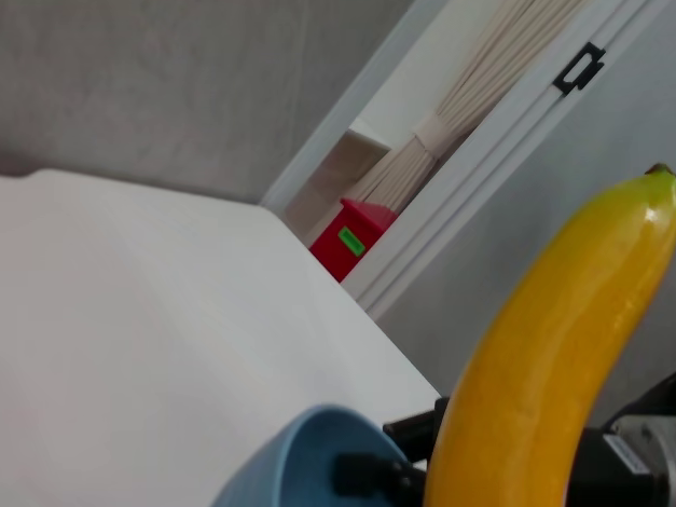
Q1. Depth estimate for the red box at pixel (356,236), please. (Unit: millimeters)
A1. 1783 mm.

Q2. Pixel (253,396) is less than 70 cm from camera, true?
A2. Yep.

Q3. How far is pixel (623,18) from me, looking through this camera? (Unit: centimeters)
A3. 140.9 cm.

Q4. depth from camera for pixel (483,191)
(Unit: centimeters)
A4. 151.6 cm.

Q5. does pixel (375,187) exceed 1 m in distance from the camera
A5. Yep.

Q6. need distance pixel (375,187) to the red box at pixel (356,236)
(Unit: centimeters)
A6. 35.9 cm.

